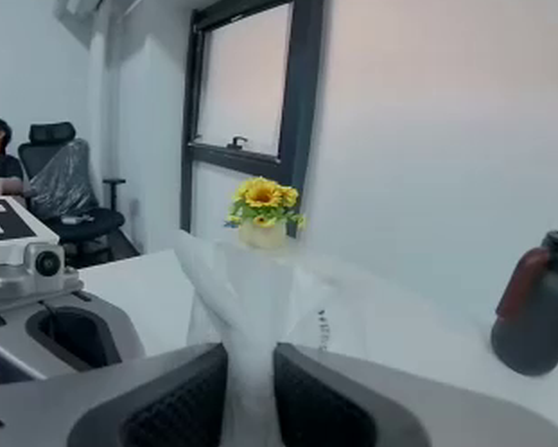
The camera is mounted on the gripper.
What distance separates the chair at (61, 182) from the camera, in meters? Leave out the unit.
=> 1.612
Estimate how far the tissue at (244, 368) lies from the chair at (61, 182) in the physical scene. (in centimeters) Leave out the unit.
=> 219.8
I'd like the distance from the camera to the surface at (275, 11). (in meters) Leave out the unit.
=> 1.059
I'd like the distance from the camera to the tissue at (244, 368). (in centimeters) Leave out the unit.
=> 9.6
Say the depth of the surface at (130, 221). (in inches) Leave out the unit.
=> 78.0
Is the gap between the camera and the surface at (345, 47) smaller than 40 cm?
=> No.
